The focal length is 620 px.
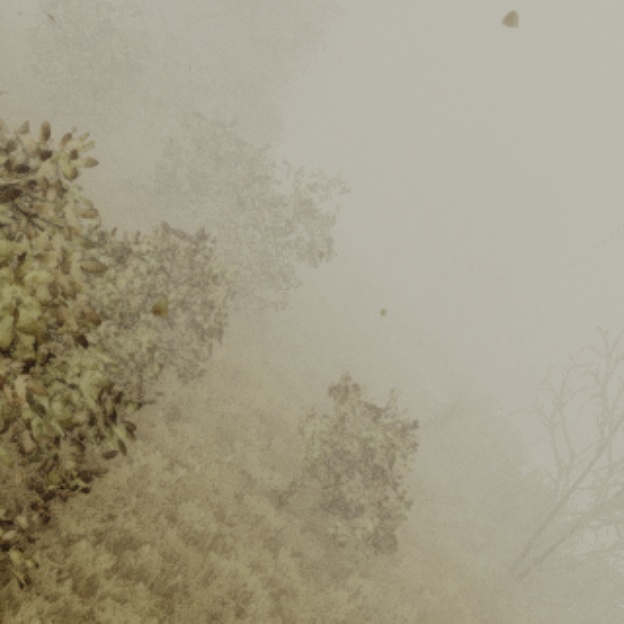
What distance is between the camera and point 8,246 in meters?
3.80

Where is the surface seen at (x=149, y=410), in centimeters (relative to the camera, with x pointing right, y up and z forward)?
(-242, -149, 897)

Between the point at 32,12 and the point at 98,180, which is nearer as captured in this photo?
the point at 98,180

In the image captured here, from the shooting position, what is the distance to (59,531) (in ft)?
19.1

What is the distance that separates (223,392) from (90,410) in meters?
6.91

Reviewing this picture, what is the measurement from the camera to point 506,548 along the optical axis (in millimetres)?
16139

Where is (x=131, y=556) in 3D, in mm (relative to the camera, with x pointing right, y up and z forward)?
(-1886, -2569, 6077)

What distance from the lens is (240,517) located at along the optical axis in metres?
8.62

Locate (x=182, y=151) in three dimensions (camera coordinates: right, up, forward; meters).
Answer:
(-3.79, 4.44, 18.74)

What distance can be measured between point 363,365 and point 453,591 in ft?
39.4

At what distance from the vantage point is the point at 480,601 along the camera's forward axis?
1152 cm

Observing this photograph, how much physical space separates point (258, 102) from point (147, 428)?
1967 centimetres

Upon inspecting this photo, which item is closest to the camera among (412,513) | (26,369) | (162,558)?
(26,369)

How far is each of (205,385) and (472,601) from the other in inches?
257

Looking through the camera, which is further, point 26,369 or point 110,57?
point 110,57

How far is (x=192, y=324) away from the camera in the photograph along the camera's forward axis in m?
10.6

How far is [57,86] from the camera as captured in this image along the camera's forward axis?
1951 cm

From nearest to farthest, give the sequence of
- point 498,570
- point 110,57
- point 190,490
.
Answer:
point 190,490, point 498,570, point 110,57

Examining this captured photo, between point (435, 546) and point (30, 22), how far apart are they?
33.7 m

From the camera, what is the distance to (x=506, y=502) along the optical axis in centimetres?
1751

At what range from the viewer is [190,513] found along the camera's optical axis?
749 centimetres

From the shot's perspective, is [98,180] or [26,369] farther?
[98,180]
